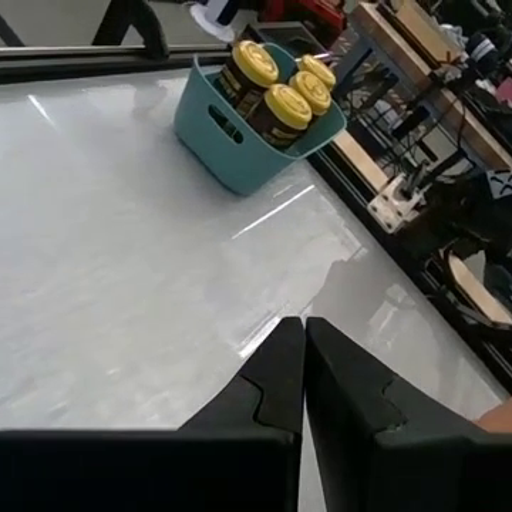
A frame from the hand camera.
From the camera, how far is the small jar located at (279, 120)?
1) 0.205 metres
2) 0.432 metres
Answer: 2
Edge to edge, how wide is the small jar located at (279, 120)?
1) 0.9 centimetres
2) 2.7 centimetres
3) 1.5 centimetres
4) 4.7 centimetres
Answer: 4
